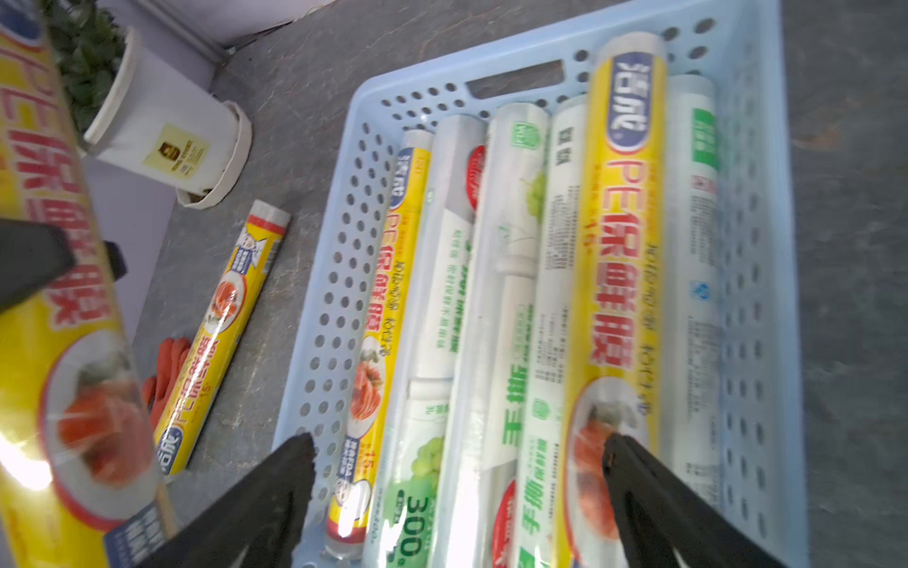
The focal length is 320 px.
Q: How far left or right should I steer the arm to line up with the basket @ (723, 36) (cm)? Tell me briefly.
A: 13.9 centimeters right, roughly.
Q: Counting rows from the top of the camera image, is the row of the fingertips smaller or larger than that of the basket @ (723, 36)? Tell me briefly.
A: The row number is larger for the fingertips.
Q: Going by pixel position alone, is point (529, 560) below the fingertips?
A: Yes.
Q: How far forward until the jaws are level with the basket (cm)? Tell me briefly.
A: 13.9 centimeters from the fingertips.
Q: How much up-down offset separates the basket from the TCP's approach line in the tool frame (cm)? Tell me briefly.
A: You need 11.9 centimeters up.
